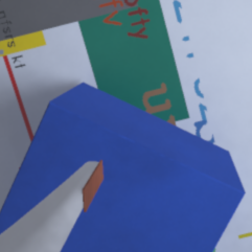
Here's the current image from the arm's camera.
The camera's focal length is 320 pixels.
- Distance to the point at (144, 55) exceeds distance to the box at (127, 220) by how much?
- 2.7 cm
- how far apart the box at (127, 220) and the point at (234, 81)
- 10.1 cm
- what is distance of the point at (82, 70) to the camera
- 20.6 cm
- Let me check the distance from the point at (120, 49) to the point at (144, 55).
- 1.5 cm
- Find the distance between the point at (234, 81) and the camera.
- 19.3 cm
